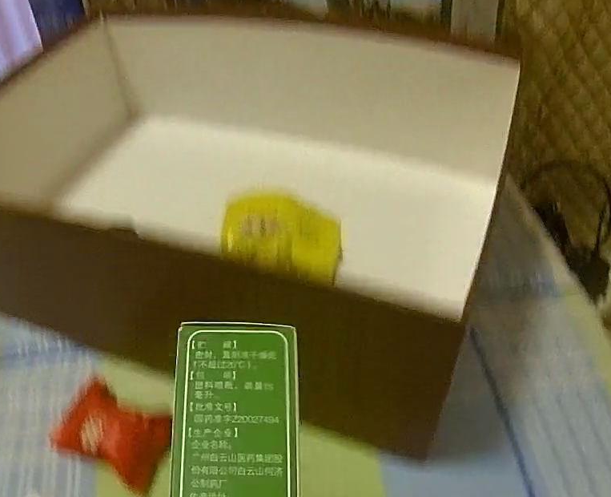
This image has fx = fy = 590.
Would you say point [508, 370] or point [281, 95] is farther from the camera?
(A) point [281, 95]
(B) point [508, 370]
(A) point [281, 95]

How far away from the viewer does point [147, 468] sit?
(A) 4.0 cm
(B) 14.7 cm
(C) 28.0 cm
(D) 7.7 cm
(C) 28.0 cm

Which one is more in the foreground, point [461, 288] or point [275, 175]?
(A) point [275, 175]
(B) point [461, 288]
(B) point [461, 288]

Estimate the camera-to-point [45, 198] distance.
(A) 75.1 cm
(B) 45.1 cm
(B) 45.1 cm

